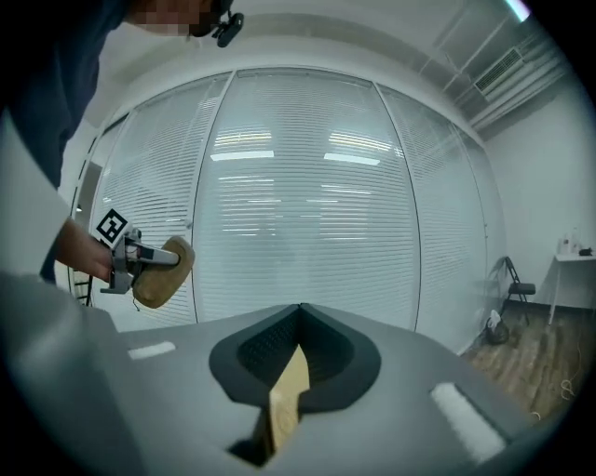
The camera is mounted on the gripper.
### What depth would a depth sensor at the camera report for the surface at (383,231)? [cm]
approx. 58.2 cm

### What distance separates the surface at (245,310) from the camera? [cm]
approx. 51.3 cm

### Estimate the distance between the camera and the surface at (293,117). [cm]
approx. 63.0 cm

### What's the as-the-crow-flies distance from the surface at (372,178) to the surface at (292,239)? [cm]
approx. 48.3 cm

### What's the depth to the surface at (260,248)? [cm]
approx. 54.6 cm

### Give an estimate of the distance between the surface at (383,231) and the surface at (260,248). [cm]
approx. 54.2 cm

